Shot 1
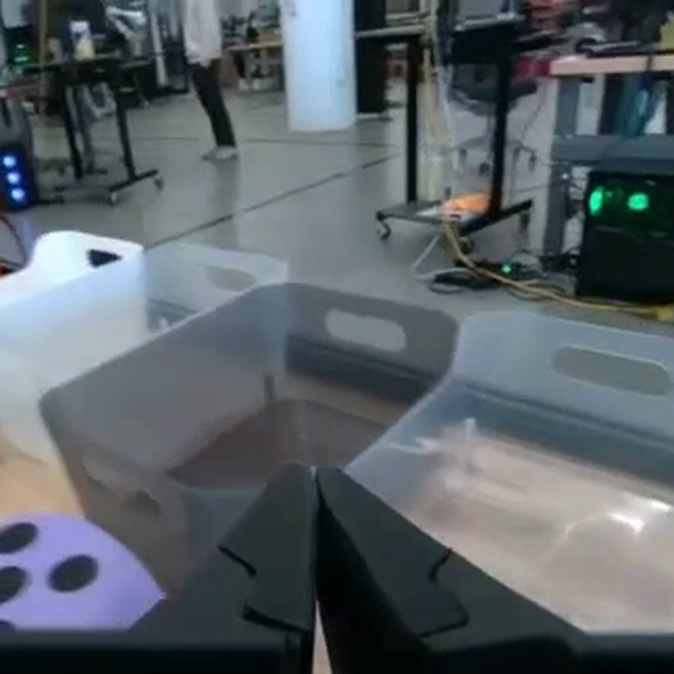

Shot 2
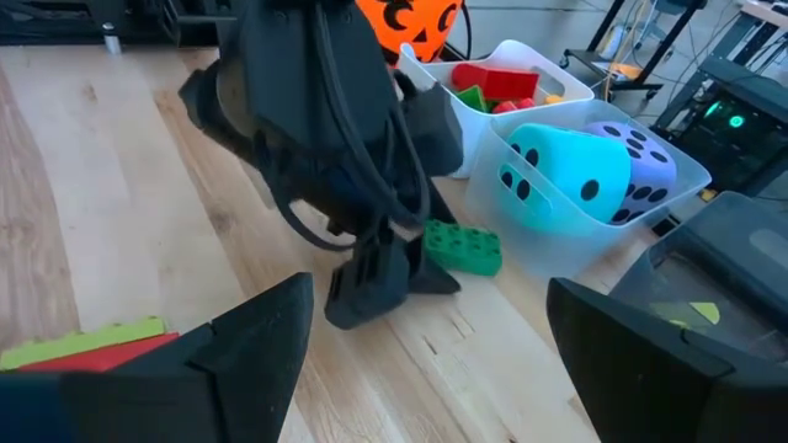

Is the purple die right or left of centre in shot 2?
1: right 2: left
1
